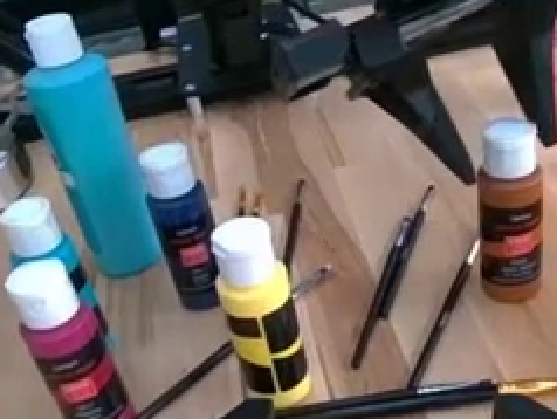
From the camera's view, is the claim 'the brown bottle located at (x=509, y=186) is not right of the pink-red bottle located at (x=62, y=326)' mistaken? yes
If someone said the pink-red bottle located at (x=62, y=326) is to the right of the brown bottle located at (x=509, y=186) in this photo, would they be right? no
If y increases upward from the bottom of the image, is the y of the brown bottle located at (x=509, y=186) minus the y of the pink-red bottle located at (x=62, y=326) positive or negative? positive
